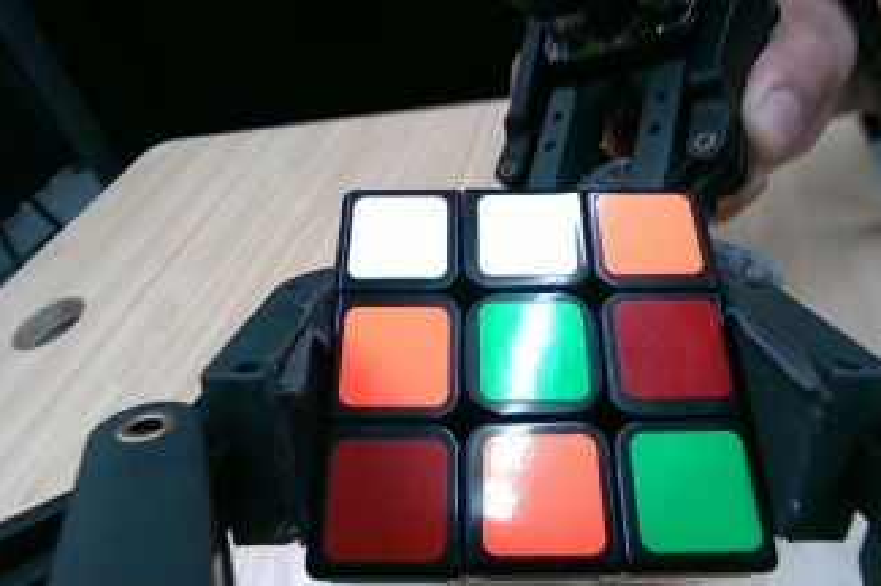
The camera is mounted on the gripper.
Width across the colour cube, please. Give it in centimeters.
Approx. 6.1 cm
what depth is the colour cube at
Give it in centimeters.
Approx. 8.1 cm
